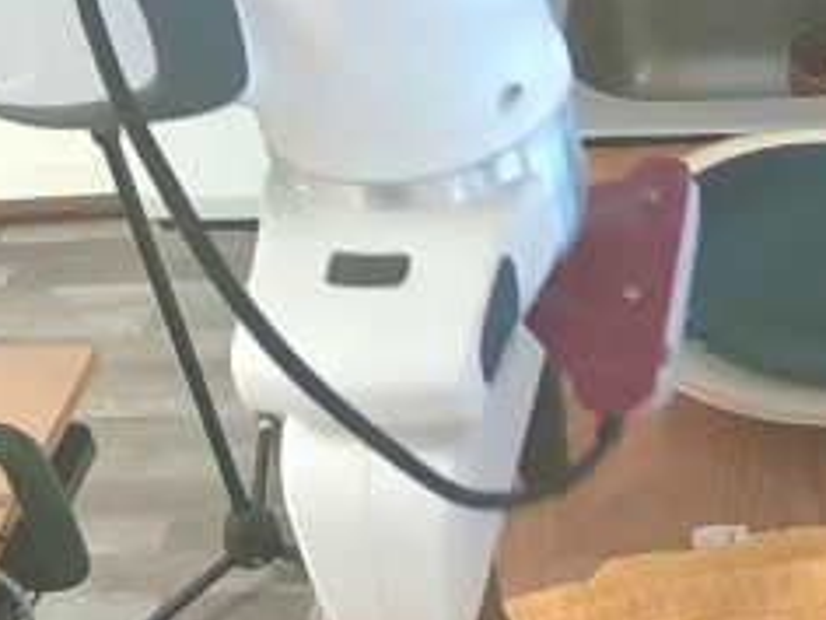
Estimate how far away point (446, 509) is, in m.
0.339
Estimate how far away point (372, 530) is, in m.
0.345
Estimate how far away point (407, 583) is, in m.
0.351
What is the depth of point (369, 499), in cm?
34.2
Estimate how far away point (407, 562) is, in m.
0.347
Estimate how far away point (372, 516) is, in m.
0.344
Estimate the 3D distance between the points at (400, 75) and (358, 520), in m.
0.113
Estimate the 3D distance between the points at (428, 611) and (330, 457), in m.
0.050
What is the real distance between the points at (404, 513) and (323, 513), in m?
0.022
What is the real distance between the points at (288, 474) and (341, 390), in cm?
3.2
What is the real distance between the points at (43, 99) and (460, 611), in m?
0.169
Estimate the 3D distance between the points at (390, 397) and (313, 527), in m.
0.047
